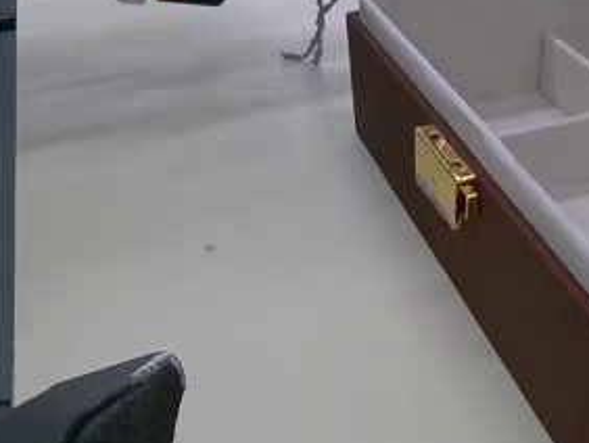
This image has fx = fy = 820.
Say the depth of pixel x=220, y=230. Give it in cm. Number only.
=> 29.9
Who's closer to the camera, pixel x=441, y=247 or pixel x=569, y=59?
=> pixel x=441, y=247
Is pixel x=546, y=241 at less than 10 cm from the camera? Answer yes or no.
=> no
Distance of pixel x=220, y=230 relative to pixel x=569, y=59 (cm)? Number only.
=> 15.2
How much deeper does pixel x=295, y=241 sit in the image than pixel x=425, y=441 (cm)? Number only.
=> 8.3
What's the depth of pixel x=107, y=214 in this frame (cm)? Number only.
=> 31.8
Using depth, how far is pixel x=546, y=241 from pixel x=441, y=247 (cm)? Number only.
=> 7.3
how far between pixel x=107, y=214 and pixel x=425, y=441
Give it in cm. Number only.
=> 16.3
